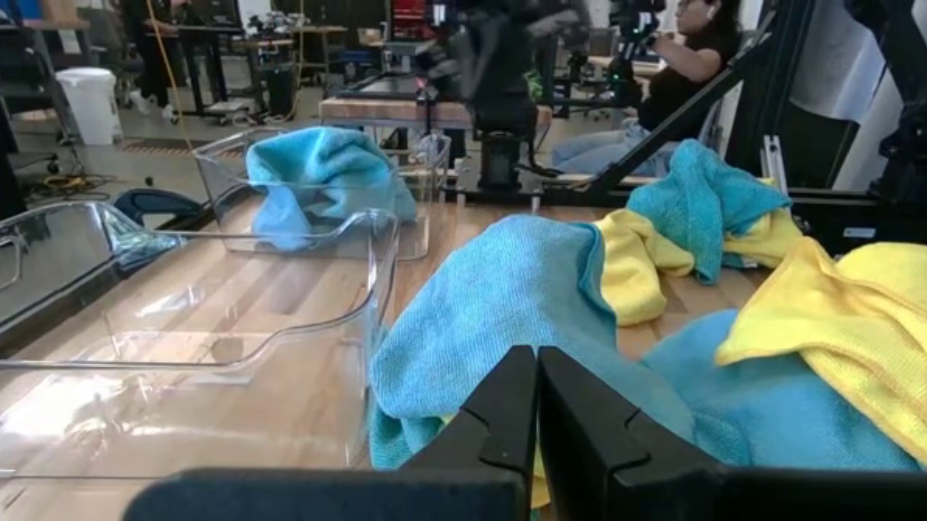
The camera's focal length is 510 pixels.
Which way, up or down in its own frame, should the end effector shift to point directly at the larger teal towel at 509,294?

Down

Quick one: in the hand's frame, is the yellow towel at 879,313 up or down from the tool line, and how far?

6.7 centimeters down

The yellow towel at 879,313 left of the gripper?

No

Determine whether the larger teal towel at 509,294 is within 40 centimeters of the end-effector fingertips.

Yes

